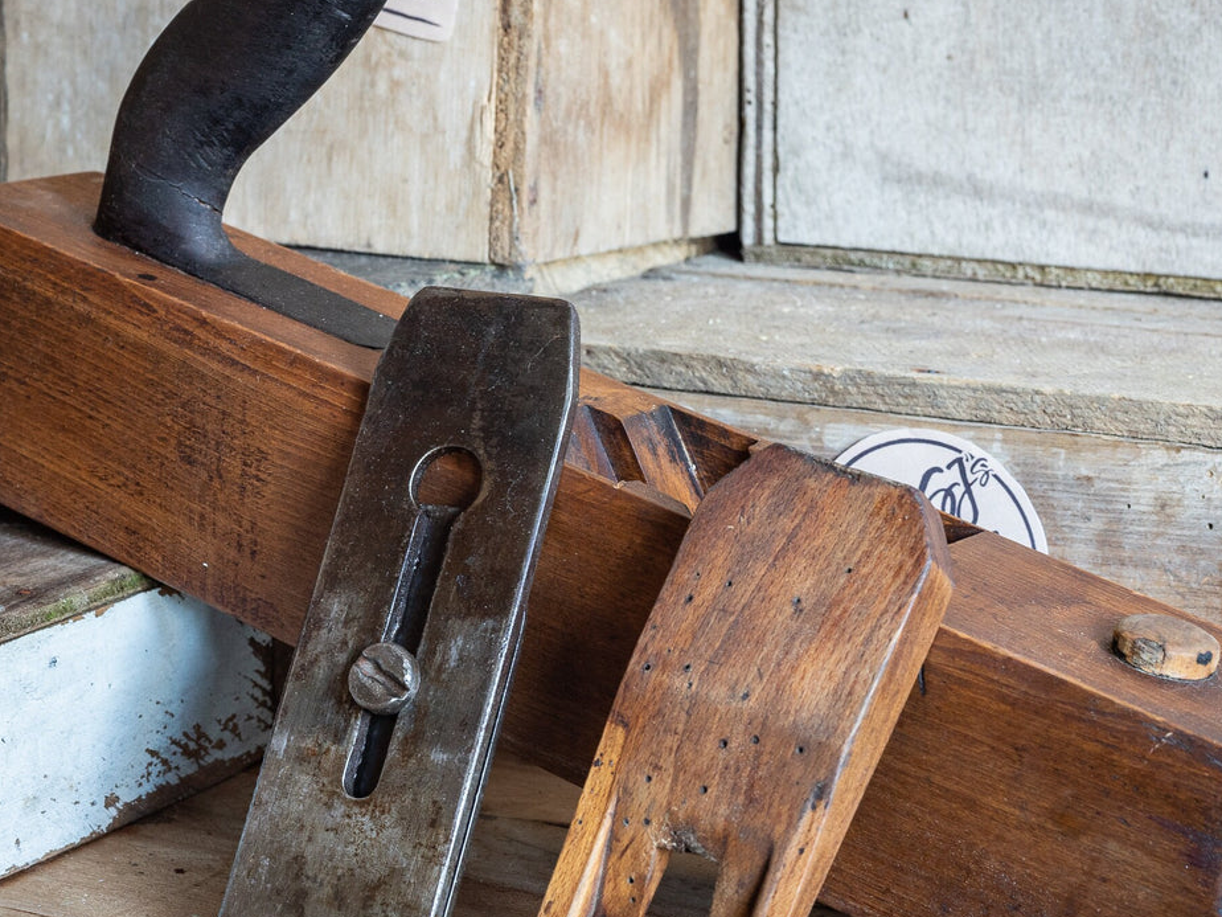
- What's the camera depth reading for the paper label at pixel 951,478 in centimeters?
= 79.0
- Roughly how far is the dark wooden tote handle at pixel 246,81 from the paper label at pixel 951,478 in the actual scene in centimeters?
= 22.7
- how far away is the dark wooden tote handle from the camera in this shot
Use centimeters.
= 73.0
